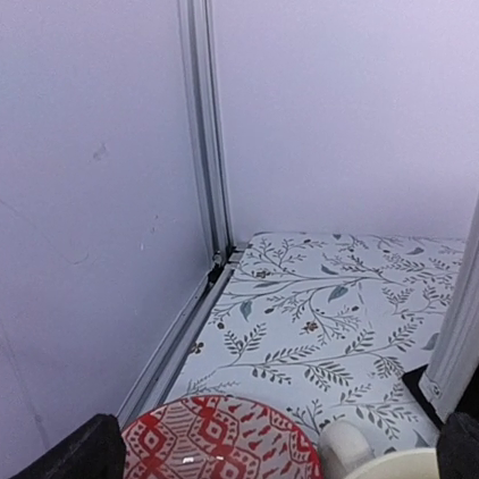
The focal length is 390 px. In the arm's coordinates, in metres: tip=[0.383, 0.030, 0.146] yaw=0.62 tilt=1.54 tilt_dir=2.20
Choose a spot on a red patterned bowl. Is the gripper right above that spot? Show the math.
Red patterned bowl: at (210, 459)
Spot straight below the gripper: below the picture
Gap right in the picture ≈ -0.052 m
Gap up in the picture ≈ 0.070 m
Picture right, in the arm's axes = (cos(yaw), sin(yaw)) = (cos(0.62), sin(0.62)) = (0.814, 0.581)
Picture up, in the arm's axes = (-sin(yaw), cos(yaw)) = (-0.581, 0.814)
Move = gap right * picture right + gap up * picture up = -0.052 * (0.814, 0.581) + 0.070 * (-0.581, 0.814) = (-0.083, 0.027) m
Goal = tip + move = (0.383, 0.030) + (-0.083, 0.027) = (0.300, 0.057) m
Distance to move = sqrt((-0.083)^2 + 0.027^2) = 0.087 m
Lined up (within 0.02 m)? 0.087 >= 0.02, so no
